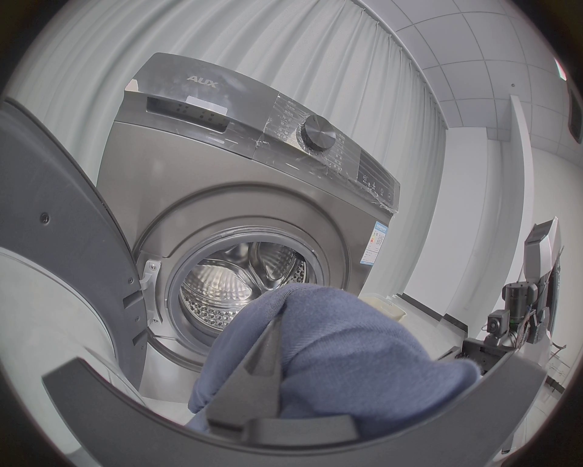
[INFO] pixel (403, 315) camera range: 0.70 meters
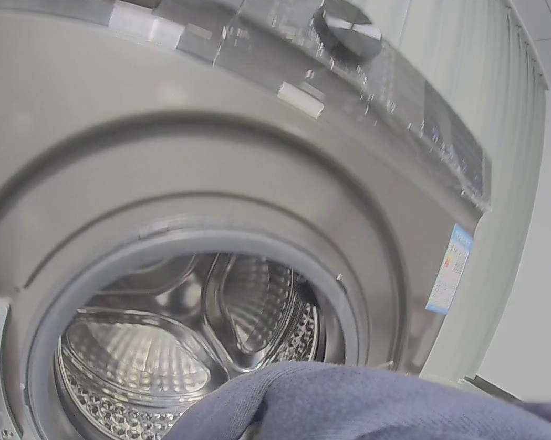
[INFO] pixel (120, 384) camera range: 0.38 meters
